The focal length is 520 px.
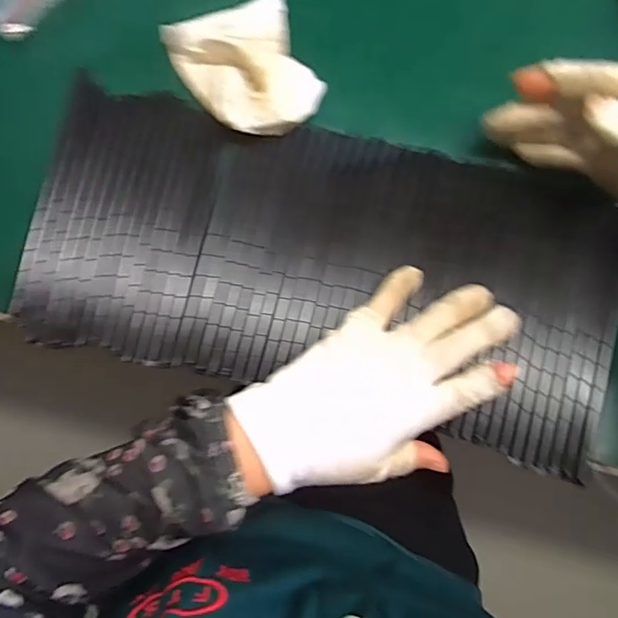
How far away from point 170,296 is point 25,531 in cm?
15.6

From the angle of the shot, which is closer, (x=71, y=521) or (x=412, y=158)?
(x=71, y=521)

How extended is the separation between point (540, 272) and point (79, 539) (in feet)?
1.009

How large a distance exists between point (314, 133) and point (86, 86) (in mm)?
160

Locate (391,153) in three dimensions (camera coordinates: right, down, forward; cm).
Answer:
(5.3, -10.0, 35.0)

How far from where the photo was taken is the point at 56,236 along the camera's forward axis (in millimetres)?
343

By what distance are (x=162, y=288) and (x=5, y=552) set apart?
0.170 meters

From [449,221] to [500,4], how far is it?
0.157 meters

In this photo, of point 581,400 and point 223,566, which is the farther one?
point 581,400

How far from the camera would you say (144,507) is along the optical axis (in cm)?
26.1

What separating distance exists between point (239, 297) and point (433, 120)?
175mm

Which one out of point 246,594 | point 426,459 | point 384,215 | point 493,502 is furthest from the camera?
point 493,502

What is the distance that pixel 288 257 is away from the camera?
13.31 inches

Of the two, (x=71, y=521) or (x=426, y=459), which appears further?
(x=426, y=459)

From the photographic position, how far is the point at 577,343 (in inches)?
12.82

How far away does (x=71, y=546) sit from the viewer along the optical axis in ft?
0.833

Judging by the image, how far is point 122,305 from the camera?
330 millimetres

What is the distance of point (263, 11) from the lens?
0.357 m

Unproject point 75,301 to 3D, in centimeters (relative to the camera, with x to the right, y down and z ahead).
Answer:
(-15.0, -0.4, 33.3)

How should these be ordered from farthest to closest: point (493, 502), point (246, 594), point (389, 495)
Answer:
point (493, 502) → point (389, 495) → point (246, 594)

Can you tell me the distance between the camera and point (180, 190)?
349mm

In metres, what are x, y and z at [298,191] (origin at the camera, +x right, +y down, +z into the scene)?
(-0.007, -0.075, 0.347)

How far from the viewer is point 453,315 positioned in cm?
30.7
